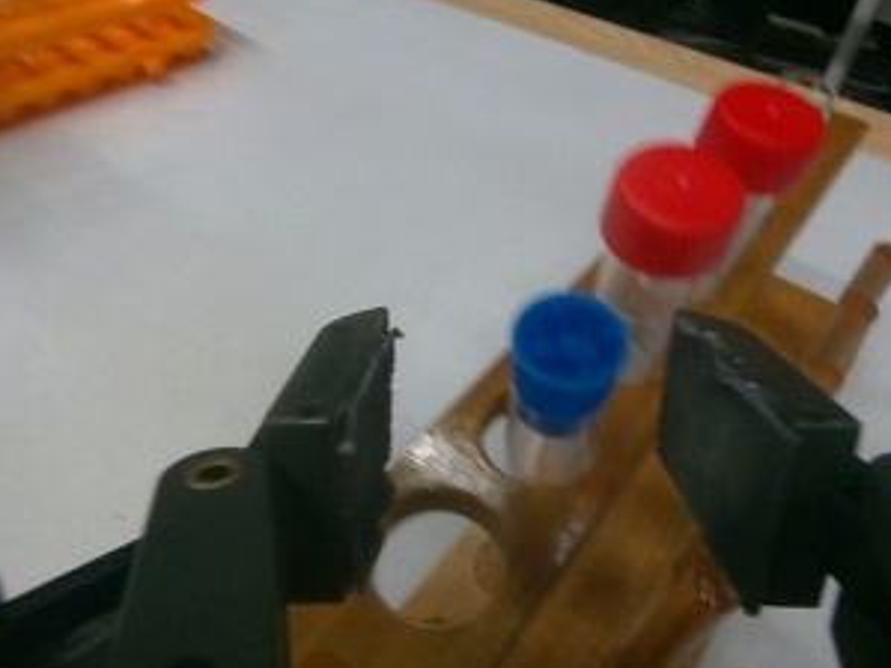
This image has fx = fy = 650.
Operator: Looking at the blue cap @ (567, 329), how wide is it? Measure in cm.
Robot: 1.5 centimetres
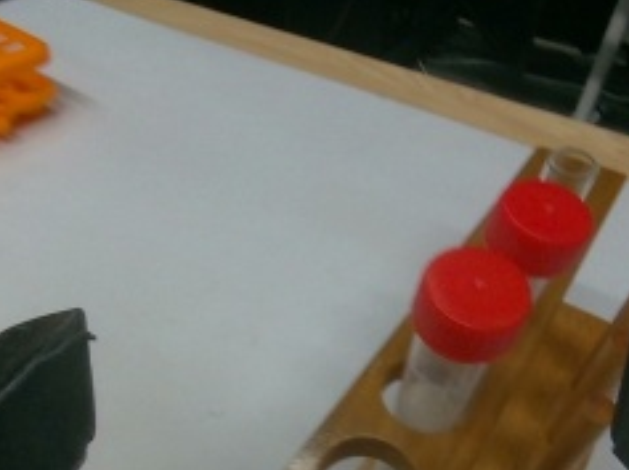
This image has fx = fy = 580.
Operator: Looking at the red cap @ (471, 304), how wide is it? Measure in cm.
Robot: 1.9 centimetres
